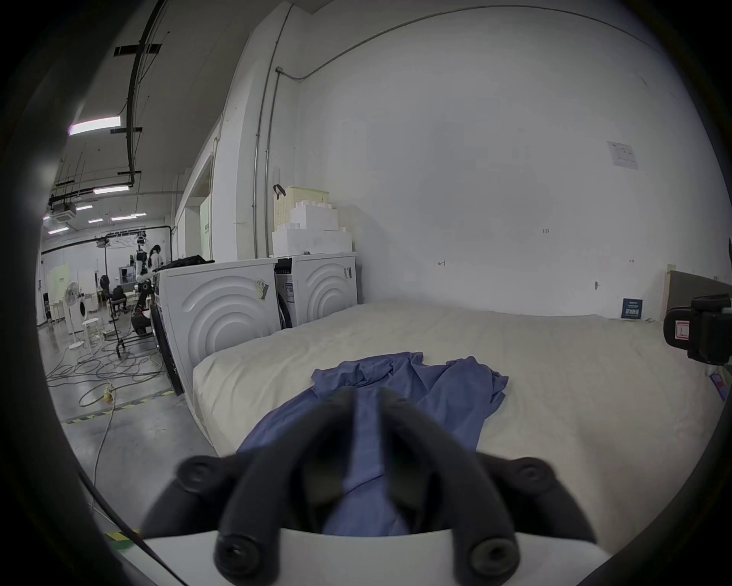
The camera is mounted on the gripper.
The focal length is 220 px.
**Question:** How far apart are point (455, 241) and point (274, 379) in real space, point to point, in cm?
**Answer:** 118.8 centimetres

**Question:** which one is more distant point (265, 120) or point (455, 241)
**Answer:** point (265, 120)

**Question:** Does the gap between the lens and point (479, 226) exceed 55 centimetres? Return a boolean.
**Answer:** true

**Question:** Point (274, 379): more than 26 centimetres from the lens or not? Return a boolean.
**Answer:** true

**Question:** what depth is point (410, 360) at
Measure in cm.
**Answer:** 57.8 centimetres

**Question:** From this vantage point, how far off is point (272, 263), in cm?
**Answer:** 98.4 centimetres

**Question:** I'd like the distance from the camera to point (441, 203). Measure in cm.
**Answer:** 122.4 centimetres

